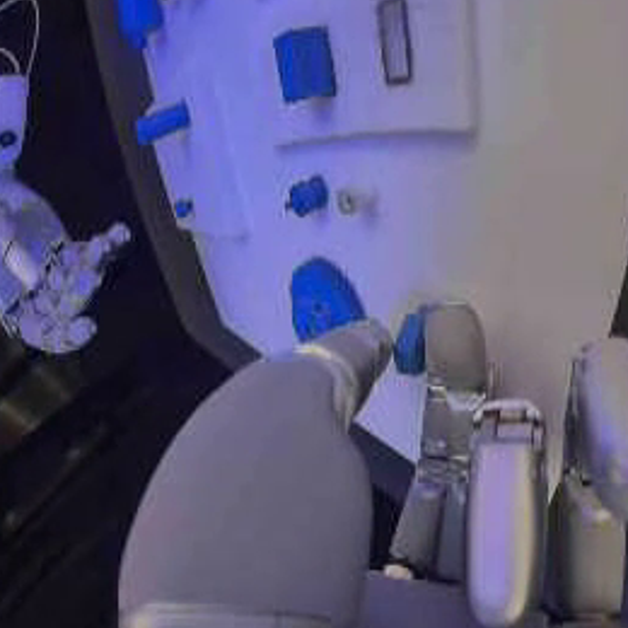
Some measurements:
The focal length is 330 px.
Does the spot at (x=457, y=233) sit beyond the 19cm mark from the camera?
no
Find the depth of the spot at (x=315, y=71). A rough figure will do.
12cm
Need depth of the spot at (x=334, y=35) from the camera. A rough figure will do.
12cm
Which is nearest the camera out of the spot at (x=544, y=150) and the spot at (x=332, y=199)?
the spot at (x=544, y=150)
is the camera less than 10cm away from the spot at (x=274, y=228)
no
